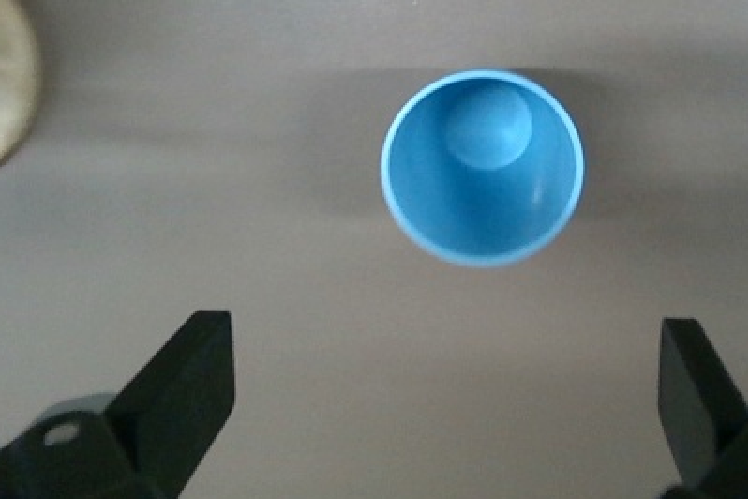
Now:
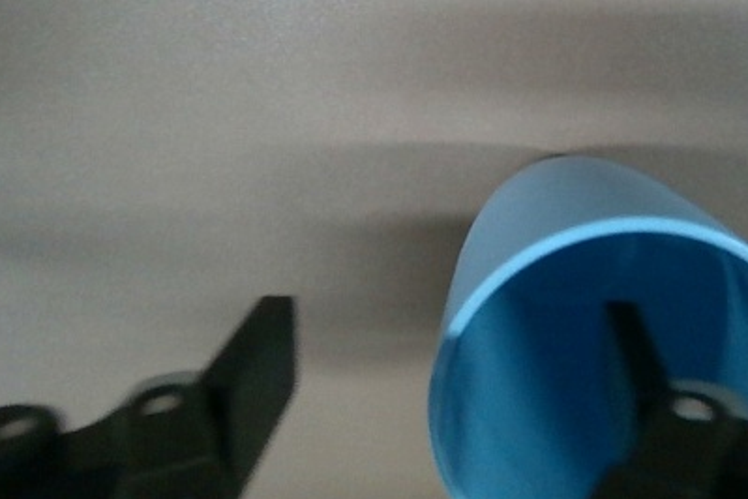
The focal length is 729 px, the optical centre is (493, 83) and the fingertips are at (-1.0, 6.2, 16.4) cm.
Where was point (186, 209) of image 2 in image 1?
[255, 112]
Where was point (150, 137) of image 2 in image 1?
[232, 68]
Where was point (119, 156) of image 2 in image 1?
[213, 80]
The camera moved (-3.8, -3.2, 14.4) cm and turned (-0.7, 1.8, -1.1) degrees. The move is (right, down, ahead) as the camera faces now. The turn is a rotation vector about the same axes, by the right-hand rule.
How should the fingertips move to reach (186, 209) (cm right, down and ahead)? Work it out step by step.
In image 1: (255, 112)
Lens distortion: small
Corrected for the turn = (255, 112) rotated by (0.7, -1.8, 1.1) degrees = (229, 99)
Disparity in y = 99 − 209 = -110 px
Pixels from centre = 99 − 83 = 16 px
Depth = (focal length × move down − pixels from centre × move ahead) ÷ disparity = (729 × (-3.2) − 16 × 14.4) ÷ (-110) = (-2332.8 − 230.4) ÷ (-110) = -2563.2 ÷ (-110) = 23.3 cm
Right of the camera = (x − centre x) × depth ÷ focal length = (186 − 493) × 23.3 ÷ 729 = -9.8 cm
Down from the camera = (y − centre y) × depth ÷ focal length = (209 − 83) × 23.3 ÷ 729 = 4.0 cm
From the fingertips = (right, down, depth) − fingertips = (-9.8, 4.0, 23.3) − (-1.0, 6.2, 16.4) = (-8.8, -2.2, 6.9) cm
Between the fingers? no
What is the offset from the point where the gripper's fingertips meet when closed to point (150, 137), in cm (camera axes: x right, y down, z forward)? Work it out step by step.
In image 1: (232, 68)
Lens distortion: small
Corrected for the turn = (232, 68) rotated by (0.7, -1.8, 1.1) degrees = (206, 54)
Disparity in y = 54 − 137 = -83 px
Pixels from centre = 54 − 83 = -29 px
Depth = (focal length × move down − pixels from centre × move ahead) ÷ disparity = (729 × (-3.2) − (-29) × 14.4) ÷ (-83) = (-2332.8 − (-417.6)) ÷ (-83) = -1915.2 ÷ (-83) = 23.1 cm
Right of the camera = (x − centre x) × depth ÷ focal length = (150 − 493) × 23.1 ÷ 729 = -10.9 cm
Down from the camera = (y − centre y) × depth ÷ focal length = (137 − 83) × 23.1 ÷ 729 = 1.7 cm
From the fingertips = (right, down, depth) − fingertips = (-10.9, 1.7, 23.1) − (-1.0, 6.2, 16.4) = (-9.9, -4.5, 6.7) cm
Between the fingers? no
